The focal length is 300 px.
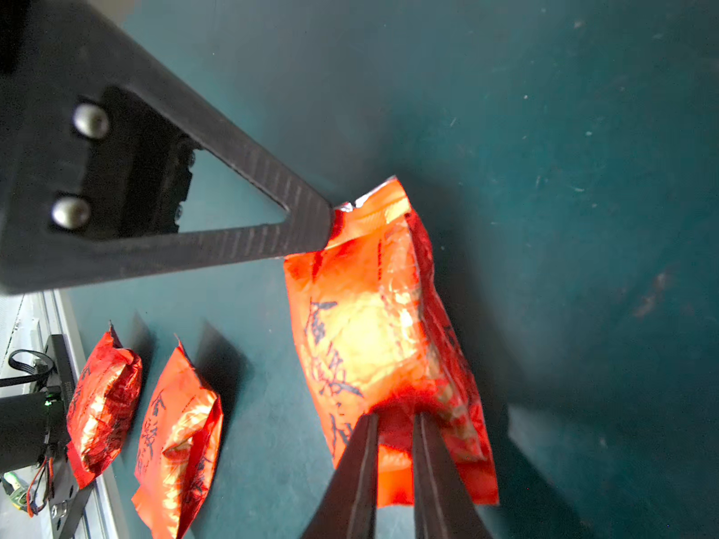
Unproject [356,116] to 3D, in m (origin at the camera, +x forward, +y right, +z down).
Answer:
(0.155, -0.001, -0.074)

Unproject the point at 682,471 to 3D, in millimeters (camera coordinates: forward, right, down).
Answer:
(71, 82, 48)

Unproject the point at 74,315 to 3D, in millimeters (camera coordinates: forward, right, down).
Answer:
(384, -328, 50)

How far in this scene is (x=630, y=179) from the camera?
0.084 metres

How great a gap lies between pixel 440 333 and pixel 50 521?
0.398 m

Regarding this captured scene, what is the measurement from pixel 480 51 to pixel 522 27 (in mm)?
16

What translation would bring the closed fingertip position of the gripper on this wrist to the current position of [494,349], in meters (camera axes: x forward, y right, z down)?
(0.006, 0.038, -0.023)

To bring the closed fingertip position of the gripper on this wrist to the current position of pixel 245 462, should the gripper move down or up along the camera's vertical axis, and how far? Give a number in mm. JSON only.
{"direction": "down", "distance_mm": 48}

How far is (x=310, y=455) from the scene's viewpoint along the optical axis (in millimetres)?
144

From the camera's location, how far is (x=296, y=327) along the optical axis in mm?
108

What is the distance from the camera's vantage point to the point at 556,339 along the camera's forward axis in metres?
0.091

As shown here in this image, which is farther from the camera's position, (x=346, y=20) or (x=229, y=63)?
(x=229, y=63)

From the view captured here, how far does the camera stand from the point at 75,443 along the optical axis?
0.789ft

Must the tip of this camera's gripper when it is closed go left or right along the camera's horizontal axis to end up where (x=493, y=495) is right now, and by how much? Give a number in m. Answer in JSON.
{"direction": "right", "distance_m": 0.030}

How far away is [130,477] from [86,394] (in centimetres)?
6.6

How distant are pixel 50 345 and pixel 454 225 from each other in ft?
1.573

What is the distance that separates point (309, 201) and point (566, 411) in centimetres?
9.9

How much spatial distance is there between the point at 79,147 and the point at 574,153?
0.133m

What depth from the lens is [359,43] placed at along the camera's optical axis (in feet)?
0.527

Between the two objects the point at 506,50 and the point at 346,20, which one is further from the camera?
the point at 346,20

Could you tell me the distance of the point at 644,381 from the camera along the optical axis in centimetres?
7.7

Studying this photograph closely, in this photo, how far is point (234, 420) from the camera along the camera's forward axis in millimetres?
180

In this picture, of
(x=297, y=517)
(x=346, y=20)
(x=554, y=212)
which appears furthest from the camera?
(x=346, y=20)

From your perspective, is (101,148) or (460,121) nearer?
(101,148)

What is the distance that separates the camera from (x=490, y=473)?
0.282 feet

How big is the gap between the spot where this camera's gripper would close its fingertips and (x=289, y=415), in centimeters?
7.6

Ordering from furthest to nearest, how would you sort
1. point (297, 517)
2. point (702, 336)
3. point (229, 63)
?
point (229, 63) → point (297, 517) → point (702, 336)
